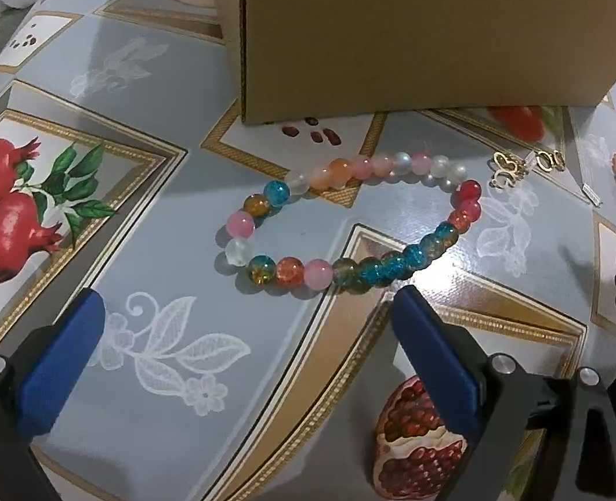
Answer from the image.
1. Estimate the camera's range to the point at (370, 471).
109mm, roughly.
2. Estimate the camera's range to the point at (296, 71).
121mm, roughly.
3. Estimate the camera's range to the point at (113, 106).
141mm, roughly.
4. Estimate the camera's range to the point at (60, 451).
86mm, roughly.
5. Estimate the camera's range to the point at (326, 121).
154mm, roughly.
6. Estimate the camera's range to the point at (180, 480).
93mm, roughly.
